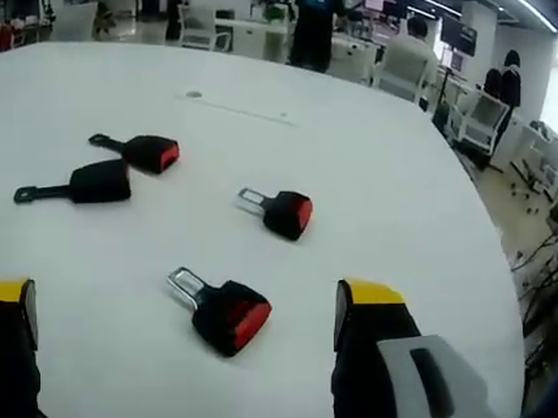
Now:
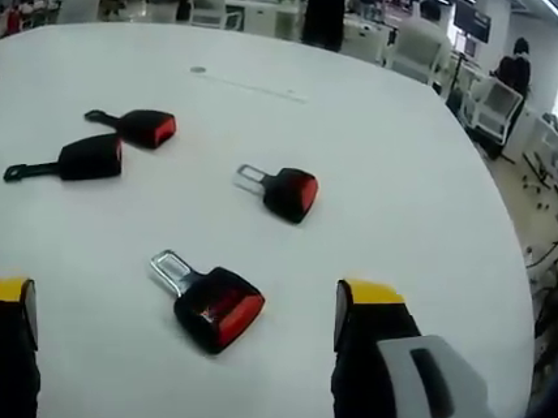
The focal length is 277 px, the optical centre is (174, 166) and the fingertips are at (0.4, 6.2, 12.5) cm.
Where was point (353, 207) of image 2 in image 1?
[345, 224]
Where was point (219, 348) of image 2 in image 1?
[233, 352]
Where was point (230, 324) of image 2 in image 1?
[241, 331]
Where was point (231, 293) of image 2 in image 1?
[243, 303]
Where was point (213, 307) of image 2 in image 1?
[227, 317]
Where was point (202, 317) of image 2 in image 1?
[217, 326]
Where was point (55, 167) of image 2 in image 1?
[66, 190]
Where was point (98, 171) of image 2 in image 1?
[108, 195]
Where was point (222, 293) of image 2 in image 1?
[235, 304]
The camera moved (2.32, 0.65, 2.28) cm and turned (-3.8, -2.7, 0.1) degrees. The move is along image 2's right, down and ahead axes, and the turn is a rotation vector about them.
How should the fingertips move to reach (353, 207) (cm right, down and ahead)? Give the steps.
Same point in image 1: (345, 224)
Lens distortion: too large to triangulate
Estimated depth ≈ 26.8 cm
Right of the camera ≈ 20.7 cm
Down from the camera ≈ 4.8 cm
From the fingertips = (right, down, depth) - fingertips = (20.7, 4.8, 26.8) - (0.4, 6.2, 12.5) = (20.3, -1.4, 14.3) cm
Between the fingers? no
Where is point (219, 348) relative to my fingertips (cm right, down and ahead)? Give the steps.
Same point in image 1: (233, 352)
Lens distortion: too large to triangulate
Estimated depth ≈ 15.4 cm
Right of the camera ≈ 3.0 cm
Down from the camera ≈ 12.2 cm
From the fingertips = (right, down, depth) - fingertips = (3.0, 12.2, 15.4) - (0.4, 6.2, 12.5) = (2.6, 6.0, 2.9) cm
Between the fingers? no
